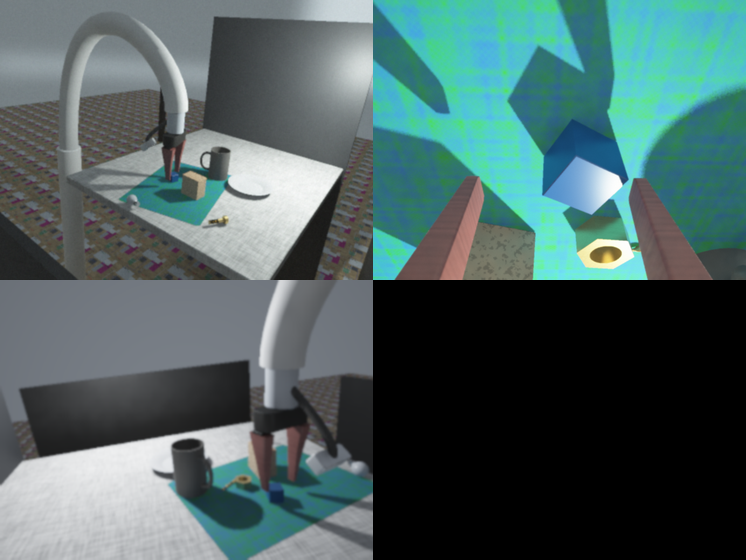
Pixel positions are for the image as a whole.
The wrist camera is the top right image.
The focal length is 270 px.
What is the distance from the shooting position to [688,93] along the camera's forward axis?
0.120 m

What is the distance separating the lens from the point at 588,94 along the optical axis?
4.71 inches

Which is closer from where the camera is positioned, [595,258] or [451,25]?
[451,25]

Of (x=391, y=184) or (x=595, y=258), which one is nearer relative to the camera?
(x=391, y=184)

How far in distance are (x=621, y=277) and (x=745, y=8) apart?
0.669 ft

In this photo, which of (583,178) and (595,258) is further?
(595,258)

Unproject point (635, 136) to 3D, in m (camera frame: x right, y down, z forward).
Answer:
(0.038, -0.002, 0.134)

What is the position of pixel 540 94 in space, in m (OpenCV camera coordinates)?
(-0.009, -0.020, 0.119)

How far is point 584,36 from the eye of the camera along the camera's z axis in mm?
105

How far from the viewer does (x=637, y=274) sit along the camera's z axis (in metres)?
0.218

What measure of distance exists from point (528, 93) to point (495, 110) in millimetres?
18

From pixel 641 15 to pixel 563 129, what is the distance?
0.194 ft

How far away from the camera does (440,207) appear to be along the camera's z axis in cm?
16.4

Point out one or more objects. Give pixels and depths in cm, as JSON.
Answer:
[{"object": "cube", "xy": [583, 169], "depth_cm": 11.0}, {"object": "nut", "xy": [603, 236], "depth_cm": 16.0}]

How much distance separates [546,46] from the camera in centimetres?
10.7

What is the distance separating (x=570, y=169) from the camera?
10.9cm

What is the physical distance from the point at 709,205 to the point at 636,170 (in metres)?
0.060

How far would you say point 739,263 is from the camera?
0.189 meters
